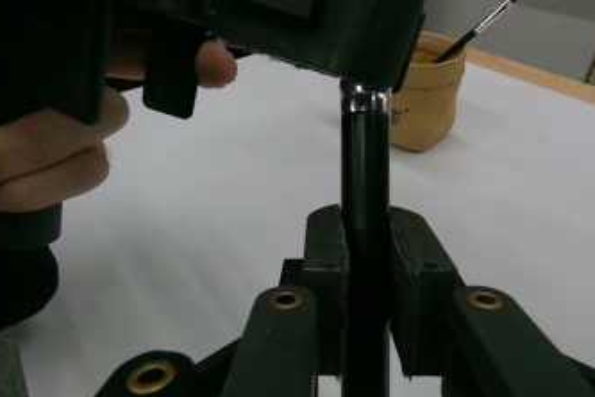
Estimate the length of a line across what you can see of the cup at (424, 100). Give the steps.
Physical span: about 10.0 cm
Opposite edges: (415, 151), (437, 34)
Span in the image = sqrt((437 - 415)^2 + (151 - 34)^2) = 119 px
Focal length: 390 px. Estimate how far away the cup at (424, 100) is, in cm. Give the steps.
Distance = focal length * physical span / span in the image = 390 * 10.0 / 119 = 32.8 cm
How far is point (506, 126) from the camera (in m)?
0.36
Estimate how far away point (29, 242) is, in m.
0.15
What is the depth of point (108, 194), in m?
0.30
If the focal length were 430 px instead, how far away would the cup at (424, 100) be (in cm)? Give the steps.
Distance = focal length * physical span / span in the image = 430 * 10.0 / 119 = 36.1 cm
